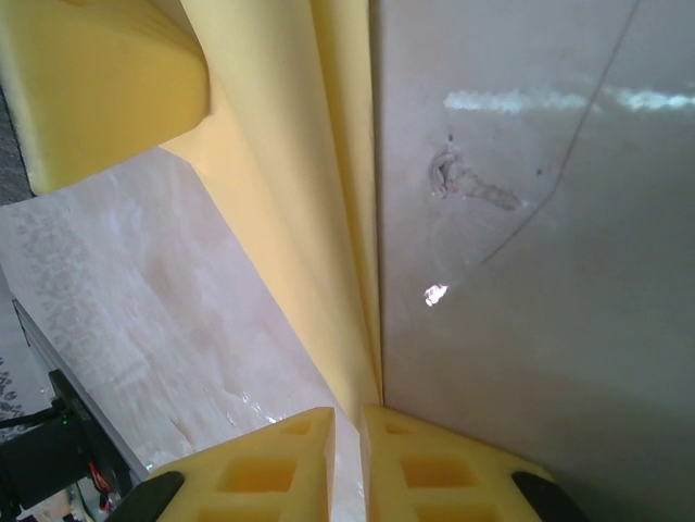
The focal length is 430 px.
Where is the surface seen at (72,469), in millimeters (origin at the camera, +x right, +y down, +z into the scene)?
(-244, 180, 373)

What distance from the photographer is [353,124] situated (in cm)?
6.8

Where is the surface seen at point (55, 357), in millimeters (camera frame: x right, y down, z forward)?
(-290, 91, 419)

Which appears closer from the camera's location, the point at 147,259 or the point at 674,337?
the point at 674,337

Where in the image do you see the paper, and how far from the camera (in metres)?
(294, 196), 0.080 metres

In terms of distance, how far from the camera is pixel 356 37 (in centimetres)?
6.3

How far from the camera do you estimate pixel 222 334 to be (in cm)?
13.2

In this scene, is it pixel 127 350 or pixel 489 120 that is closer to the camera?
pixel 489 120

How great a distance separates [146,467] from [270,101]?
285 millimetres

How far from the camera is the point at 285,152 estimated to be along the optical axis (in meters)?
0.077

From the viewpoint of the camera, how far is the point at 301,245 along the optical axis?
0.278 feet

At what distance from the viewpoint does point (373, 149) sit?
0.068 m

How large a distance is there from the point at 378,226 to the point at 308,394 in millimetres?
52

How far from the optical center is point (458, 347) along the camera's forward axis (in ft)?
0.227

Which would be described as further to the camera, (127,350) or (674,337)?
(127,350)

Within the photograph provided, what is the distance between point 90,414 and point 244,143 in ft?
1.260

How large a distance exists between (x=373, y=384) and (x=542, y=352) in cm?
3.6

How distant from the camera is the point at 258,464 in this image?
7.0 cm
